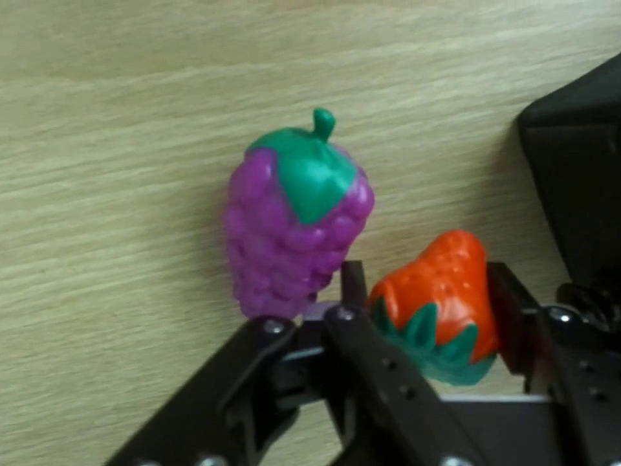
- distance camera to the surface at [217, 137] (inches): 7
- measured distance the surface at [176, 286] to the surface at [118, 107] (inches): 3
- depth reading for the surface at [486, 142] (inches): 7
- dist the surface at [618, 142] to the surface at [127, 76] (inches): 6
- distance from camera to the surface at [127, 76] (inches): 7
